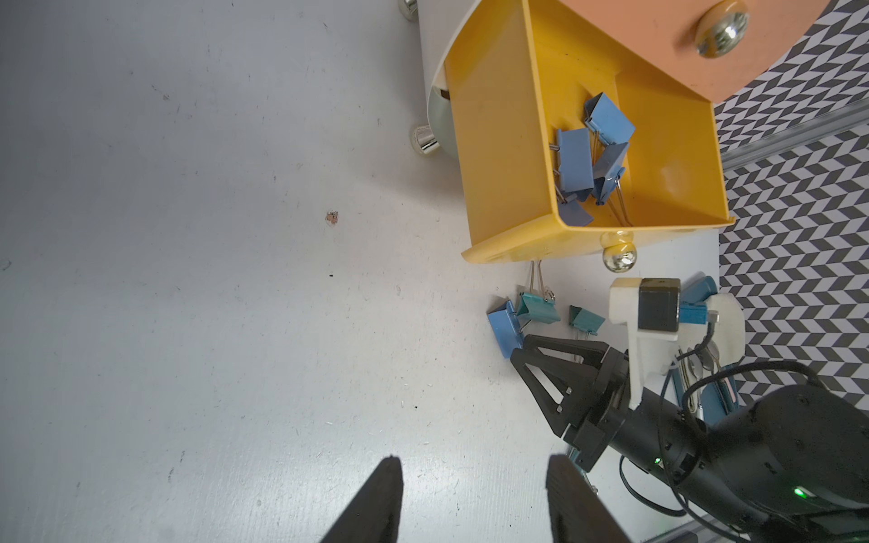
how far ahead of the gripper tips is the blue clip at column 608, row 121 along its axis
about 24.4 cm
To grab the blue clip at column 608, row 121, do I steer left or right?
right
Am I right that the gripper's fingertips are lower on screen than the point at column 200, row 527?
no
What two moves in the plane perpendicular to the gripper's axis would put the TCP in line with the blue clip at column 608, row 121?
right 13.3 cm, up 9.2 cm
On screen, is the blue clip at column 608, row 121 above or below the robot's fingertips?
above
